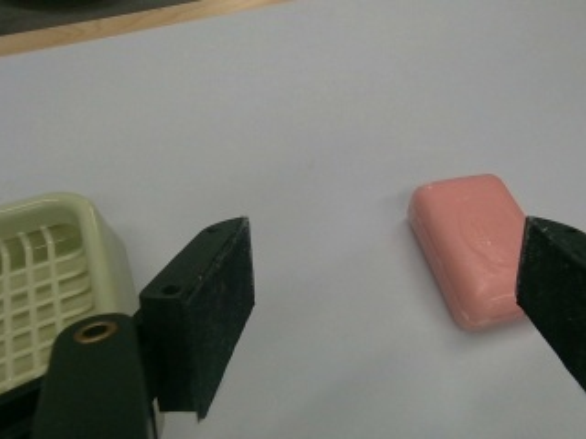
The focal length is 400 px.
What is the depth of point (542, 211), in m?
0.244
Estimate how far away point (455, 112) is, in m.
0.295
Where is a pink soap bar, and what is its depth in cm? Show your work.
Position in the image: (466, 216)
Endpoints: (449, 180), (511, 318)
Span in pixels = √((511 − 449)² + (318 − 180)²) = 151 px
Physical span ≈ 7.6 cm
Depth = focal length × physical span ÷ span in pixels = 400 × 7.6 ÷ 151 = 20.1 cm
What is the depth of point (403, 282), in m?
0.205
